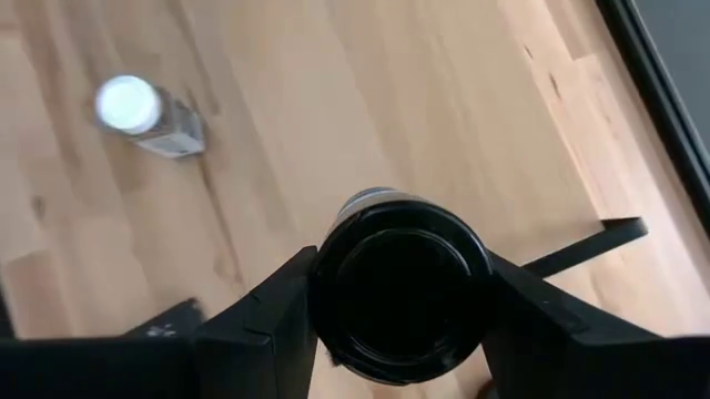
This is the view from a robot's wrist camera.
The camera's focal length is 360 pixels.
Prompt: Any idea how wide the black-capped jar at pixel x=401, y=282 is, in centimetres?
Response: 4.4cm

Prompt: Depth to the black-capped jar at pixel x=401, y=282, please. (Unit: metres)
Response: 0.086m

